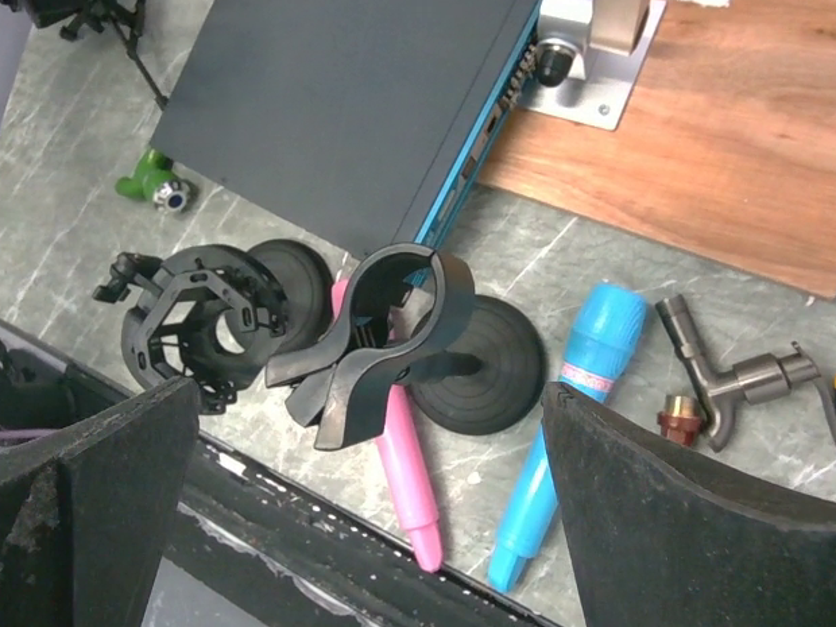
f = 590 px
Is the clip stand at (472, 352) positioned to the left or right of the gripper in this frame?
right
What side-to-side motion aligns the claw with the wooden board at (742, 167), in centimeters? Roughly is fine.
24 centimeters right
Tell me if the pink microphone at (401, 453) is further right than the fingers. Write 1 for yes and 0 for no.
1
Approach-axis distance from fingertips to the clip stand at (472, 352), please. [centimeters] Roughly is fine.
19 centimeters
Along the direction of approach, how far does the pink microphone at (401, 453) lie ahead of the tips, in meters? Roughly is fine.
0.13 meters
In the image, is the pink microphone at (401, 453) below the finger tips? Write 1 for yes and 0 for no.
1
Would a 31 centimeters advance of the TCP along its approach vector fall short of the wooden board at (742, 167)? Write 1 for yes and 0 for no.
0
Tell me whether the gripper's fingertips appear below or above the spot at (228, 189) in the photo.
below
